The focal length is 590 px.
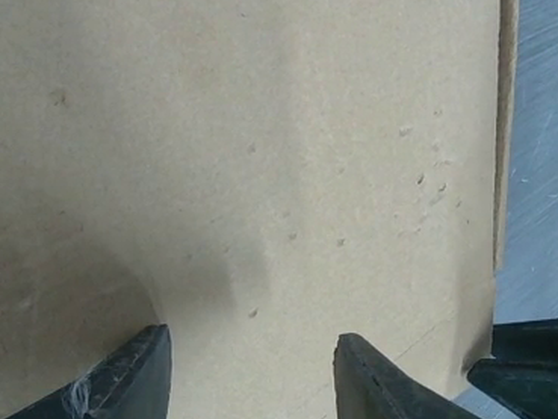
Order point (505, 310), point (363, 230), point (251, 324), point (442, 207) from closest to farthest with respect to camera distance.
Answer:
point (251, 324), point (363, 230), point (442, 207), point (505, 310)

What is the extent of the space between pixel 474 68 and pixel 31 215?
0.15 meters

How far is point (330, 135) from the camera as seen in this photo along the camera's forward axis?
164 millimetres

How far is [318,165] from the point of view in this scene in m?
0.16

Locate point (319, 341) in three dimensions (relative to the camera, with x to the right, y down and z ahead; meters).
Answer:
(0.013, 0.042, 0.188)

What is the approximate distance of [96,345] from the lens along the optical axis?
132 mm

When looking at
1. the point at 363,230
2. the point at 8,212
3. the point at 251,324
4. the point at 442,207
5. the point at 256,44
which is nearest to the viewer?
the point at 8,212

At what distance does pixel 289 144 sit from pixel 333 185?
0.02 m

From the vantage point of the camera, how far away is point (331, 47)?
0.514 ft

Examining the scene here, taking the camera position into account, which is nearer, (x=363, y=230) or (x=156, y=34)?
(x=156, y=34)

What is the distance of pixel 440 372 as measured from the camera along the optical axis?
0.825 ft

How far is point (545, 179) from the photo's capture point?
39.8 centimetres

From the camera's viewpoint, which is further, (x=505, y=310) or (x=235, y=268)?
(x=505, y=310)

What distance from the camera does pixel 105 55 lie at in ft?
0.38

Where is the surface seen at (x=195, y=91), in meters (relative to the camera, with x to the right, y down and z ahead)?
(-0.018, -0.026, 0.131)

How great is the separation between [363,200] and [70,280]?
0.305 feet

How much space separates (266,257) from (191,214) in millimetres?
30

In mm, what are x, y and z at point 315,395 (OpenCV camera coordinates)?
(12, 62, 195)

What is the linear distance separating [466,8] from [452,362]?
0.477ft

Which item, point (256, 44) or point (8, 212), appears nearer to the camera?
point (8, 212)

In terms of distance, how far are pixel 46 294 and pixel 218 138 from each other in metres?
0.05

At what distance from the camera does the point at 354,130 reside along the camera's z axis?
171mm

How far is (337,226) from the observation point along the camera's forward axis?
0.578 feet
